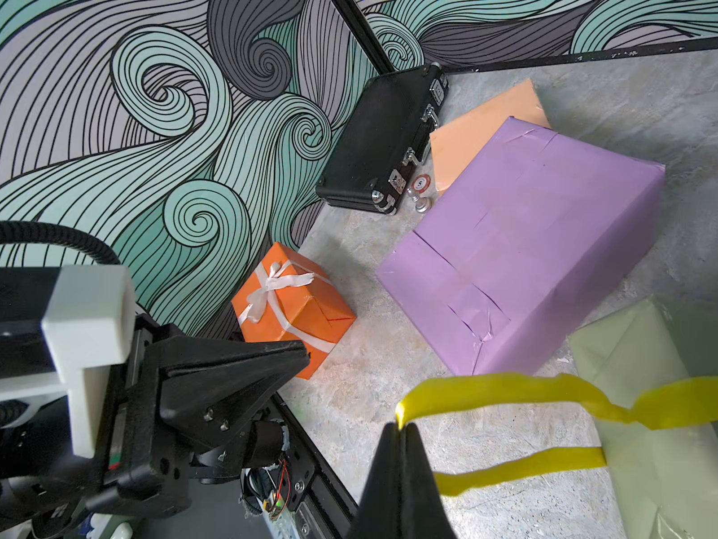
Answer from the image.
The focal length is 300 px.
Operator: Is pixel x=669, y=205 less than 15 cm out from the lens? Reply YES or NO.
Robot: NO
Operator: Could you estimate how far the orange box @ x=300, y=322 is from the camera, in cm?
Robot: around 47.2 cm
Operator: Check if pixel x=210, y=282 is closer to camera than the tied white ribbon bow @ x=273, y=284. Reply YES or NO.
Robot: NO
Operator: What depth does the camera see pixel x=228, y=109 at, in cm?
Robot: around 62.6 cm
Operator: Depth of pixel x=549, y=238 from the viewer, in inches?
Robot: around 10.0 in
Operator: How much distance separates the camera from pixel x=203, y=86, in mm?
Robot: around 592 mm
